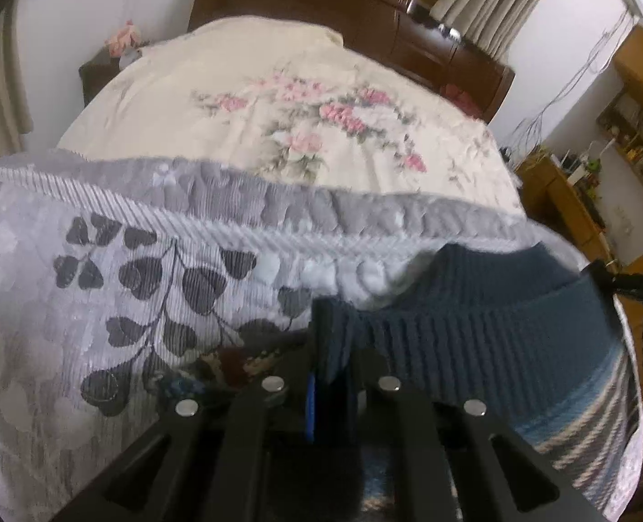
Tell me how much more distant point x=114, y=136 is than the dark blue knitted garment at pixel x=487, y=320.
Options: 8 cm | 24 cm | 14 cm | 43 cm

24 cm

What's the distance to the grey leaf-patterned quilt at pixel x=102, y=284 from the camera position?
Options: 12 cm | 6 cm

12 cm

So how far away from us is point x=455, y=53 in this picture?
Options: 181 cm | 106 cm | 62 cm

106 cm

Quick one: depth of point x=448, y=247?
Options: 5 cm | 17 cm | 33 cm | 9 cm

17 cm

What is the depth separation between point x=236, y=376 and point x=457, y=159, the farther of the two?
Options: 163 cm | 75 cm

75 cm

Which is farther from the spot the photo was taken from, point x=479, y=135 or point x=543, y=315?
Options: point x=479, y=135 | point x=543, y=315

point x=479, y=135

